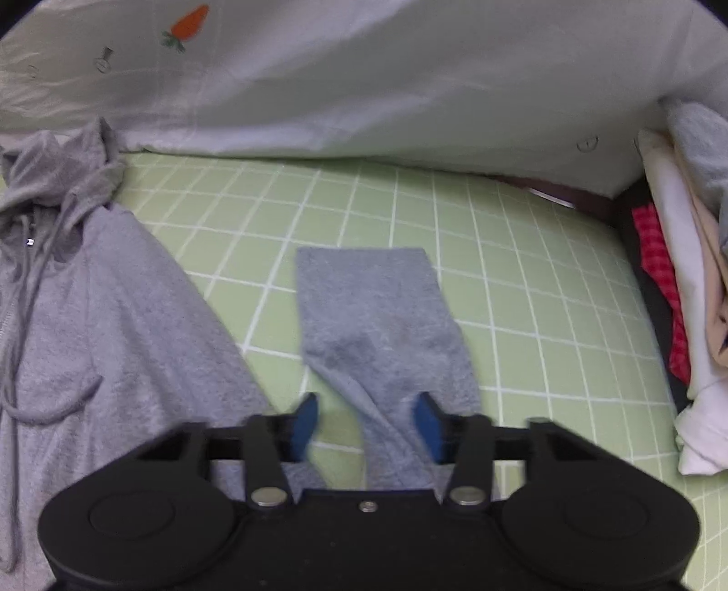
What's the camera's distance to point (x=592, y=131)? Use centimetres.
24.0 cm
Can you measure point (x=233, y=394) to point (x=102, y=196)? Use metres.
0.225 m
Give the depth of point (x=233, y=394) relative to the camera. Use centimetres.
15.3 cm
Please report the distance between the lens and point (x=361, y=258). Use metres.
0.231 m
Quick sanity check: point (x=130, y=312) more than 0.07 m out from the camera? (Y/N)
Y
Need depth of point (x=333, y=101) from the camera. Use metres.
0.247 m
